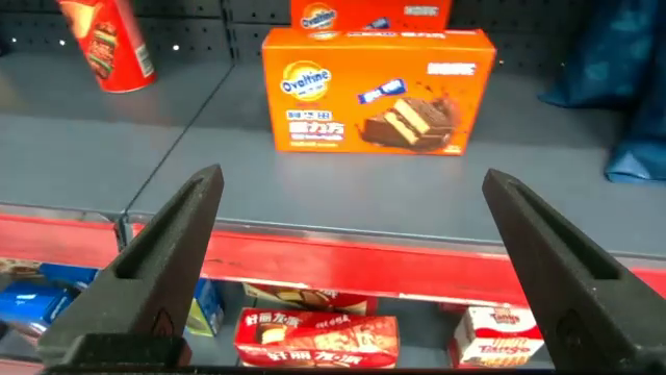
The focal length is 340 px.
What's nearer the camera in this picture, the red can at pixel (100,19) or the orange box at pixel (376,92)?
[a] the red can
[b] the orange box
b
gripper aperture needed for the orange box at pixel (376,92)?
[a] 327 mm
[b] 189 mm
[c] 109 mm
c
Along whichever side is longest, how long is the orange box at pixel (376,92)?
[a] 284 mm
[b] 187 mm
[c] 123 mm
b
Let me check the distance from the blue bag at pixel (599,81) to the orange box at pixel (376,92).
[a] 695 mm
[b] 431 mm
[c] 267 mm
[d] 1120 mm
c
